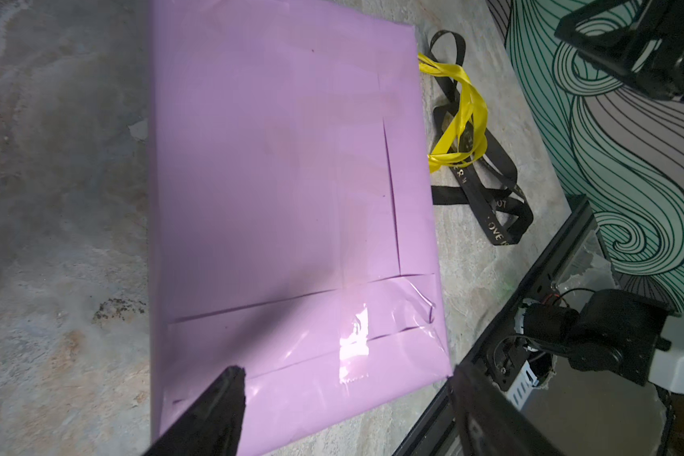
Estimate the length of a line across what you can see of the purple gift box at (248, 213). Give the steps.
True size ≈ 15.8 cm
Edge pixels: (150, 215), (432, 210)
Apparent size = √((432 - 150)² + (215 - 210)²) = 282 px
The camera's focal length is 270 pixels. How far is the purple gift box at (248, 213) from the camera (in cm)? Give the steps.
Distance = focal length · true size / apparent size = 270 · 15.8 / 282 = 15.1 cm
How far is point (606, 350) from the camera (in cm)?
29.3
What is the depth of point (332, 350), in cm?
14.5
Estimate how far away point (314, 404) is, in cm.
13.8
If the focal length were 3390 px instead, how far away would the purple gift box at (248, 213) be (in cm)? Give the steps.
Distance = focal length · true size / apparent size = 3390 · 15.8 / 282 = 189.9 cm
